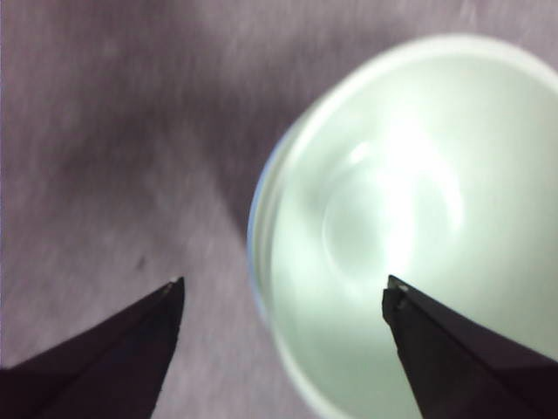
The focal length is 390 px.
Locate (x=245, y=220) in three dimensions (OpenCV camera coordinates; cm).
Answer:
(-2.1, 0.5, 20.8)

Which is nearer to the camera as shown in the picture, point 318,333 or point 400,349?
point 400,349

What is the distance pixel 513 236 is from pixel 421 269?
4.7 centimetres

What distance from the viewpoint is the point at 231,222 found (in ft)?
0.68

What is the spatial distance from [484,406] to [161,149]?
0.567 ft

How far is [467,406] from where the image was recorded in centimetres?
8.6

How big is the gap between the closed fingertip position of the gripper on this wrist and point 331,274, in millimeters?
86

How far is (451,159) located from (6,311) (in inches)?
8.87

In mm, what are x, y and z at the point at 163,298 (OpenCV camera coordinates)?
(-35, 25, 112)

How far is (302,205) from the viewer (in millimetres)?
196

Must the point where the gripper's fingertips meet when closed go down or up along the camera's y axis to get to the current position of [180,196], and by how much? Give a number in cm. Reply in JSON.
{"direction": "up", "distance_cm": 3.6}

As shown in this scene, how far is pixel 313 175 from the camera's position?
196mm

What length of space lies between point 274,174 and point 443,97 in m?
0.09

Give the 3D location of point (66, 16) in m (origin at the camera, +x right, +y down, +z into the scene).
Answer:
(-0.106, -0.094, 0.193)

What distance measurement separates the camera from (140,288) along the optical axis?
0.645 feet

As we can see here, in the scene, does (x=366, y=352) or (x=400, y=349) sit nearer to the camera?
(x=400, y=349)

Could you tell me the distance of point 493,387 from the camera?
7.7 cm

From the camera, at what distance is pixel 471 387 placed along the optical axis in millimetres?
84

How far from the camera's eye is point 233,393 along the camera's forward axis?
0.21 metres

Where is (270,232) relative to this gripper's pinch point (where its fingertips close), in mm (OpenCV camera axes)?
(-7, -21, 31)

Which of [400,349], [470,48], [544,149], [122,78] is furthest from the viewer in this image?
[122,78]

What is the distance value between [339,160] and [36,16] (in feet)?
0.54

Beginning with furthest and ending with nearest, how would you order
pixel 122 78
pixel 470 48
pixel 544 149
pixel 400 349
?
pixel 122 78 → pixel 544 149 → pixel 470 48 → pixel 400 349

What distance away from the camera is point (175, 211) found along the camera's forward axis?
201 millimetres

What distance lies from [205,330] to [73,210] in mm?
87

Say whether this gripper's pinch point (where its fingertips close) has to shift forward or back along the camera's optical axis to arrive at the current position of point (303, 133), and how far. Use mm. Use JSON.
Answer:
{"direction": "forward", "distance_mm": 27}

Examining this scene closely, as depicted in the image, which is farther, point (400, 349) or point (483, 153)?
point (483, 153)
